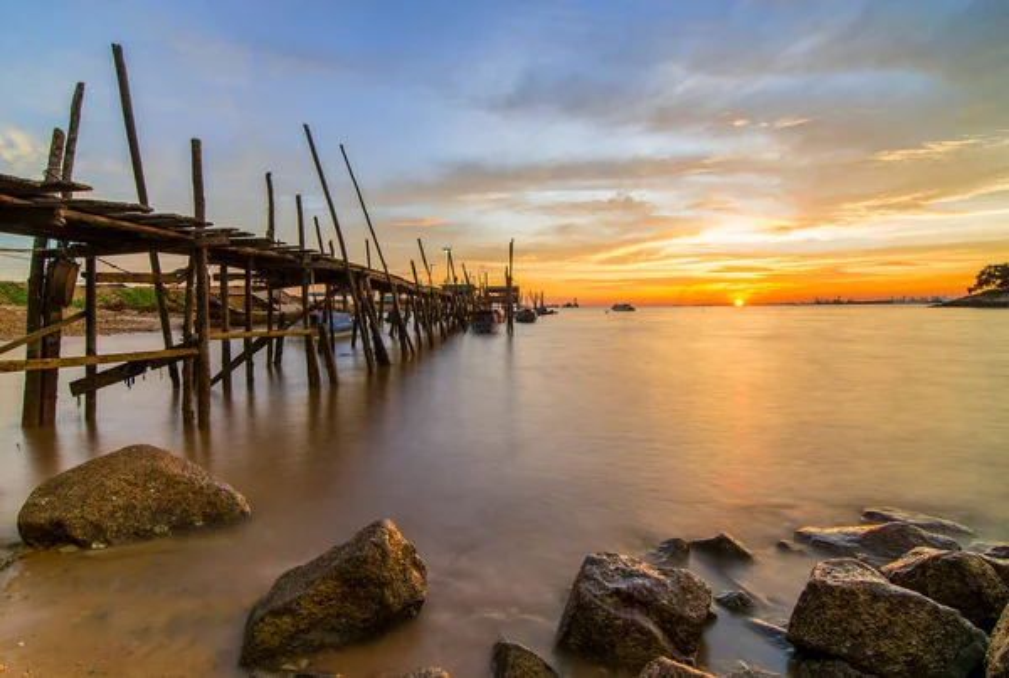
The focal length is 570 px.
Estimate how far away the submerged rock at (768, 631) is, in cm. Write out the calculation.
Endpoints: (746, 618), (791, 647)
Real size ≈ 32.7 cm
Size in pixels = √((791 − 746)² + (647 − 618)²) = 54 px
Distance from the camera = focal length × real size ÷ size in pixels = 570 × 32.7 ÷ 54 = 345.2 cm
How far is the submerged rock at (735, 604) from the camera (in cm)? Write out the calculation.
Endpoints: (714, 599), (755, 605)
Real size ≈ 28.1 cm
Size in pixels = √((755 − 714)² + (605 − 599)²) = 41 px
Distance from the camera = focal length × real size ÷ size in pixels = 570 × 28.1 ÷ 41 = 390.7 cm
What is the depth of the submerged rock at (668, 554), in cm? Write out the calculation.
Endpoints: (647, 553), (690, 557)
Real size ≈ 35.3 cm
Size in pixels = √((690 − 647)² + (557 − 553)²) = 43 px
Distance from the camera = focal length × real size ÷ size in pixels = 570 × 35.3 ÷ 43 = 467.9 cm
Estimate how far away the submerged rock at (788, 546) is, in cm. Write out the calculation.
Endpoints: (775, 544), (804, 548)
Real size ≈ 24.7 cm
Size in pixels = √((804 − 775)² + (548 − 544)²) = 29 px
Distance from the camera = focal length × real size ÷ size in pixels = 570 × 24.7 ÷ 29 = 485.5 cm
